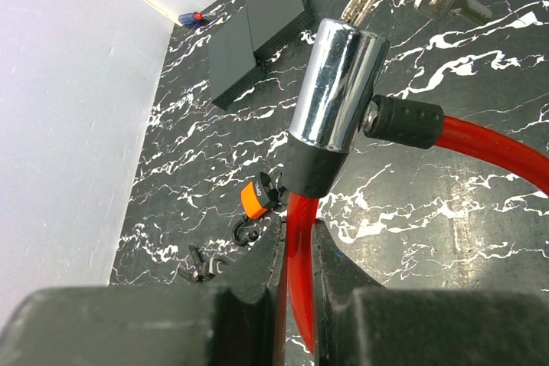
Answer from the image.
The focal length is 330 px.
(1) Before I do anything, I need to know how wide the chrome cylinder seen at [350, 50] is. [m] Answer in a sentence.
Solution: The chrome cylinder seen at [350, 50] measures 0.023m across.
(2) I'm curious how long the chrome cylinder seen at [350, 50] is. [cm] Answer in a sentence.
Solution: In real life, the chrome cylinder seen at [350, 50] is about 3.8cm long.
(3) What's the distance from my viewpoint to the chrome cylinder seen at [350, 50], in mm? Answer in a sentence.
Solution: The chrome cylinder seen at [350, 50] appears at a camera distance of 100mm.
